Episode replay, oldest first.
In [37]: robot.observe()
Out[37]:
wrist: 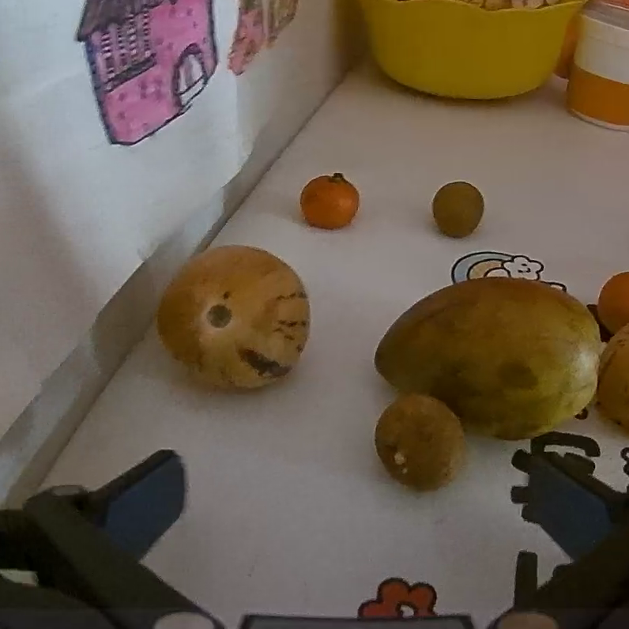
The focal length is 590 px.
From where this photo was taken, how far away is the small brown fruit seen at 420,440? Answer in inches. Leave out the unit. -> 6.5
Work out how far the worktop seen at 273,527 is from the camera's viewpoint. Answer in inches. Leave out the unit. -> 6.4
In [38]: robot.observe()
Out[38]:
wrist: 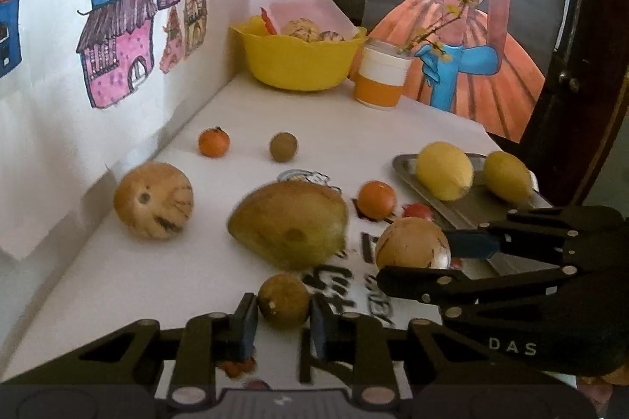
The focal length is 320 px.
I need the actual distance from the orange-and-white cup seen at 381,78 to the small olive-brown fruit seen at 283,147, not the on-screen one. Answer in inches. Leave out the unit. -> 10.4
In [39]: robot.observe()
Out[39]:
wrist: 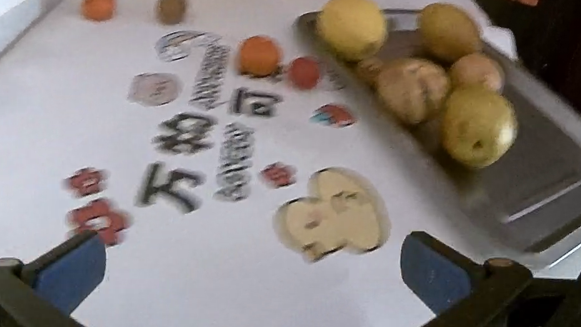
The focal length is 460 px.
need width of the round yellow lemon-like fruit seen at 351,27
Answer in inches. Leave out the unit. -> 2.2
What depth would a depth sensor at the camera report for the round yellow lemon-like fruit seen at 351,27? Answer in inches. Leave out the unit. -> 14.1
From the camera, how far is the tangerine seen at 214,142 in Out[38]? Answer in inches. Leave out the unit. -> 11.1
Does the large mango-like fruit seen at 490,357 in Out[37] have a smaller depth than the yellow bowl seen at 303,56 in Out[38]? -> yep
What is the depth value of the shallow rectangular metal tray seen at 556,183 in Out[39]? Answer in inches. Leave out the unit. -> 11.3
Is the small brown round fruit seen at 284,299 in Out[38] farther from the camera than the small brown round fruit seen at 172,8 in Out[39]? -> nope
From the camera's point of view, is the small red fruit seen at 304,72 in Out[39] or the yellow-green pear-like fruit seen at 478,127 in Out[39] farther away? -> small red fruit
